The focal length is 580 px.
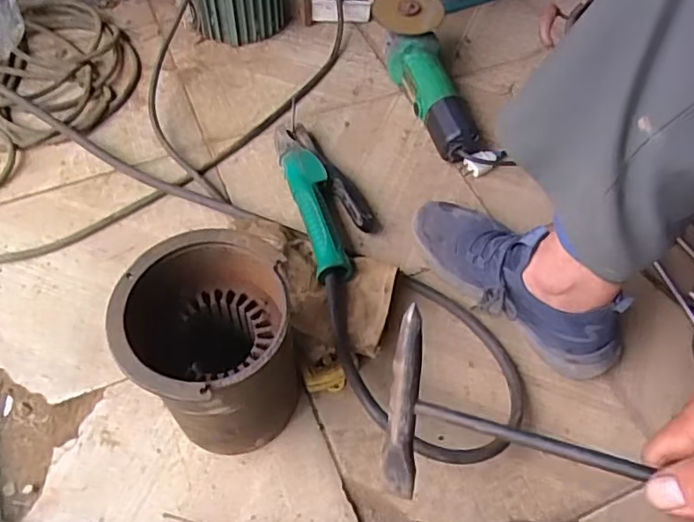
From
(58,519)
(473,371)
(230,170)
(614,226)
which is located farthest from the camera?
(230,170)

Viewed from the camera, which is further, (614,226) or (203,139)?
(203,139)

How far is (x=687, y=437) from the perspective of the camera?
271 millimetres

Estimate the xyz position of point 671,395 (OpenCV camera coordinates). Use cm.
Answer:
(34.4, 14.2, 61.8)

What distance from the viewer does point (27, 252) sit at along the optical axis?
698mm

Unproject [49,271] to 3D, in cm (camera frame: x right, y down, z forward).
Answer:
(-35.1, 1.2, 68.8)

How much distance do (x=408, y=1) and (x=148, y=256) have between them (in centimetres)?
56.2

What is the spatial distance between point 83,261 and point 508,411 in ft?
1.69

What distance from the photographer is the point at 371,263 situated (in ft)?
2.16

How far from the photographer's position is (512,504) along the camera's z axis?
55.4cm

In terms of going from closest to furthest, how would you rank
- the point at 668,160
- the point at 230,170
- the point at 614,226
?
the point at 668,160, the point at 614,226, the point at 230,170

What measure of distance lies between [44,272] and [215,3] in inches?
18.99

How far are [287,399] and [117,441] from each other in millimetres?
183

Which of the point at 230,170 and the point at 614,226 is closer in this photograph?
the point at 614,226

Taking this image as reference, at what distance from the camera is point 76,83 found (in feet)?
2.87

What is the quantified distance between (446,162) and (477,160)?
0.04 metres

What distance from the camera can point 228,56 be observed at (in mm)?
924

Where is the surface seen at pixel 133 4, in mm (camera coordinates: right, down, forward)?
(-369, -442, 1007)

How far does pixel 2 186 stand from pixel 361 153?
1.564 feet

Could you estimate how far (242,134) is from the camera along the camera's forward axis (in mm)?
831

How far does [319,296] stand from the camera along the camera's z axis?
0.63 m

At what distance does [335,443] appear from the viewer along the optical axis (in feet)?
1.91
